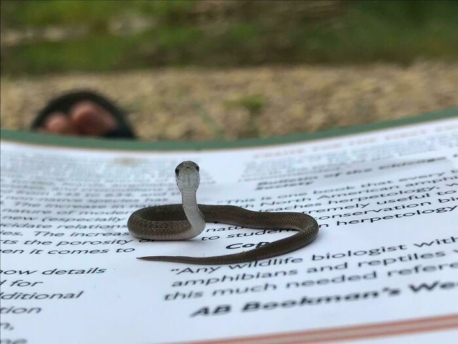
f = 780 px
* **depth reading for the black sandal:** 98 centimetres.
